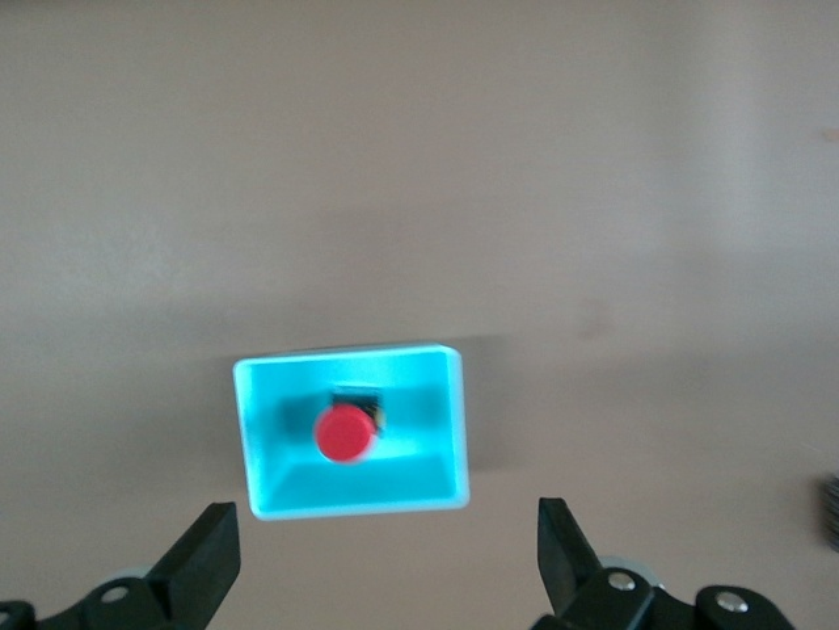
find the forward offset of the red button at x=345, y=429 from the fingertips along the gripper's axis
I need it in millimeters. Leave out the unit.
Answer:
156
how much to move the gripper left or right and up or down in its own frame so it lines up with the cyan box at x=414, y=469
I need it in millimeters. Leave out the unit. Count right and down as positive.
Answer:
[3, 70]
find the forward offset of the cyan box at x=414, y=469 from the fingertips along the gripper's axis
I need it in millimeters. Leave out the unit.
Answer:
218
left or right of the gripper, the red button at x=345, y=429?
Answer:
left
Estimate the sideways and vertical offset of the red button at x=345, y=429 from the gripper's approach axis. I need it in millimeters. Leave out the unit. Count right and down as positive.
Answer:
[-39, 21]
